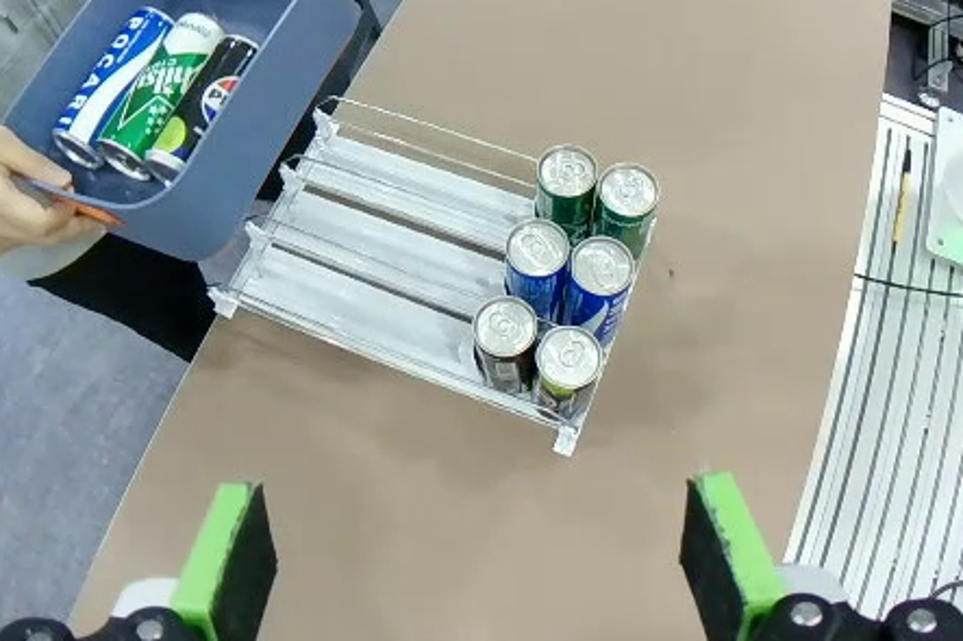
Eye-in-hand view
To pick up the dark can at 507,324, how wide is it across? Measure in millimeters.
46 mm.
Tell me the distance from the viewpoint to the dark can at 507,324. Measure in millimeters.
613 mm.
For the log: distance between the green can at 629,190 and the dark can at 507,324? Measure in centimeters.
15.2 cm.
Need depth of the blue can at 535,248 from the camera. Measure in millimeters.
622 mm.
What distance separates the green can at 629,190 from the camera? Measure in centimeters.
64.1 cm.
